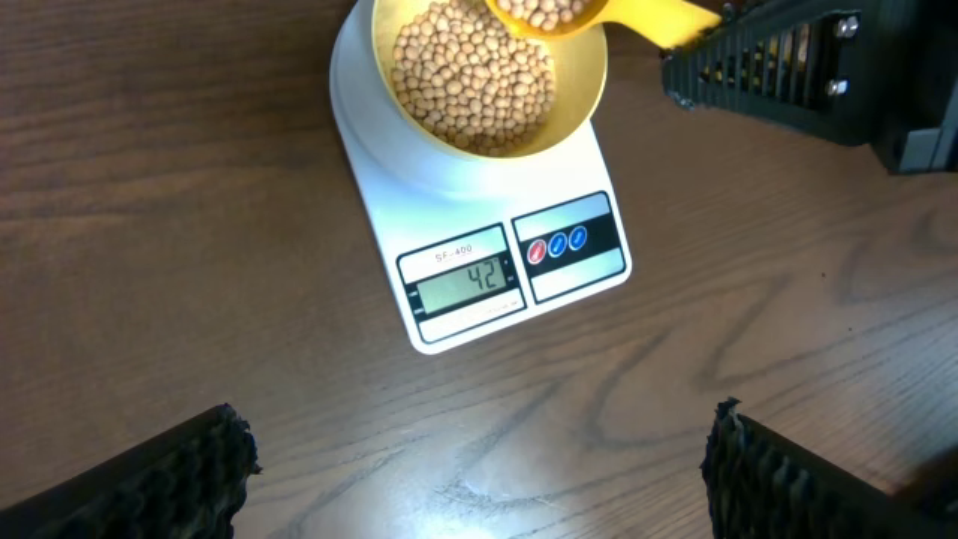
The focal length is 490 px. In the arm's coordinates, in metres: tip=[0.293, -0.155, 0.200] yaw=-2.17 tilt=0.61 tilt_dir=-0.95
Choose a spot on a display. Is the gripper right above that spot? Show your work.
Display: pixel (467, 283)
Where the gripper would land: (399, 362)
Gap right in the picture ≈ 0.037 m
Gap up in the picture ≈ 0.047 m
Picture right, in the arm's axes = (cos(yaw), sin(yaw)) = (cos(-2.17), sin(-2.17)) = (-0.564, -0.826)
Picture up, in the arm's axes = (-sin(yaw), cos(yaw)) = (0.826, -0.564)
Move = gap right × picture right + gap up × picture up = 0.037 × (-0.564, -0.826) + 0.047 × (0.826, -0.564) = (0.018, -0.057) m
New position = tip + move = (0.293, -0.155) + (0.018, -0.057) = (0.311, -0.212) m
Distance to move = √(0.018² + (-0.057)²) = 0.060 m
Lined up (within 0.02 m)? 0.060 ≥ 0.02, so no
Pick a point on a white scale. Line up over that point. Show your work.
White scale: pixel (500, 234)
Where the gripper would land: (399, 362)
Gap right in the picture ≈ 0.056 m
Gap up in the picture ≈ 0.077 m
Picture right, in the arm's axes = (cos(yaw), sin(yaw)) = (cos(-2.17), sin(-2.17)) = (-0.564, -0.826)
Picture up, in the arm's axes = (-sin(yaw), cos(yaw)) = (0.826, -0.564)
Move = gap right × picture right + gap up × picture up = 0.056 × (-0.564, -0.826) + 0.077 × (0.826, -0.564) = (0.032, -0.090) m
New position = tip + move = (0.293, -0.155) + (0.032, -0.090) = (0.325, -0.245) m
Distance to move = √(0.032² + (-0.090)²) = 0.096 m
Lined up to begin with (within 0.02 m)? 0.096 ≥ 0.02, so no
